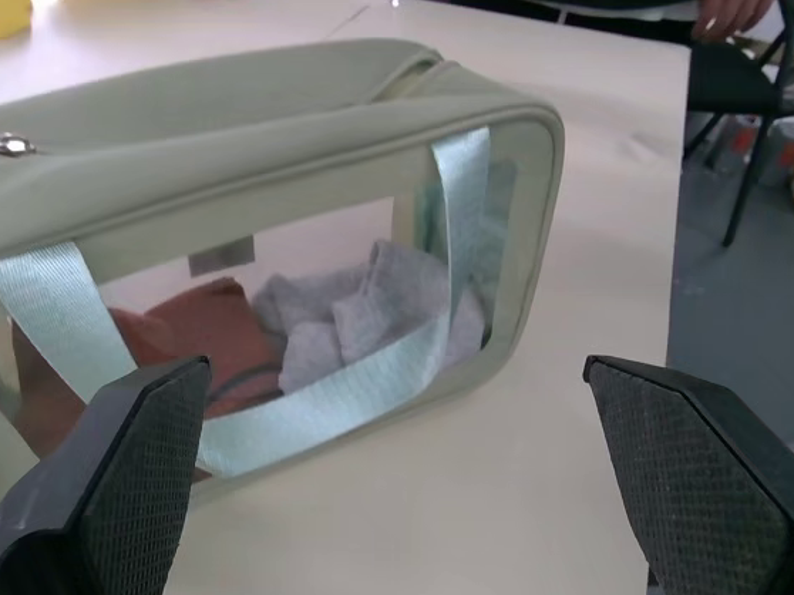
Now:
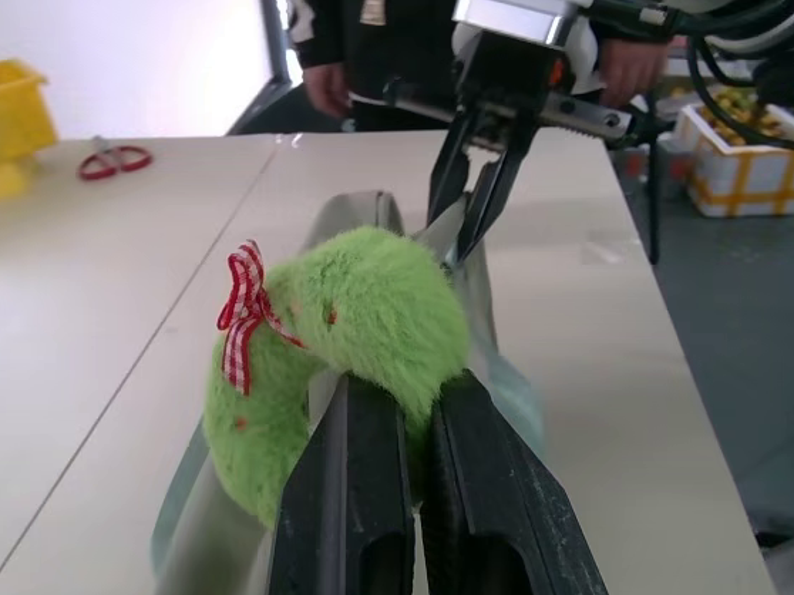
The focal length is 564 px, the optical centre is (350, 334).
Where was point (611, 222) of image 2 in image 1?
[661, 130]
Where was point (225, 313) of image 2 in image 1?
moved
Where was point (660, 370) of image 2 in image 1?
[646, 246]
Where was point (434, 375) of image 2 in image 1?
moved
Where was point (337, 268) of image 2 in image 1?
moved
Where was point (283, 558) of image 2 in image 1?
on the gripper
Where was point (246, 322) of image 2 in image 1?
moved
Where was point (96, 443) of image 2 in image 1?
hidden
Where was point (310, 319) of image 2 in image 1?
moved
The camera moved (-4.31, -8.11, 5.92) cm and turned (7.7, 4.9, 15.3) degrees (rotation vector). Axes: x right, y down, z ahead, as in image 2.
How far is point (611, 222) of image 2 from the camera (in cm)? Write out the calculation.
In image 1: (661, 130)
Lens distortion: small
Without the rotation = (661, 130) rotated by (-7.7, -4.9, -15.3) degrees = (540, 156)
Shift in x = 540 - 611 = -71 px
Pixels from centre = 540 - 350 = 190 px
Depth = (focal length * move right - pixels from centre * move ahead) / shift = (564 * (-4.31) - 190 * 5.92) / (-71) = (-2430.84 - 1124.8) / (-71) = -3555.64 / (-71) = 50.1 cm
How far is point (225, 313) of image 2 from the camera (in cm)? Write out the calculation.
In image 1: it moved, so can't triangulate
Depth by eye: about 11.4 cm
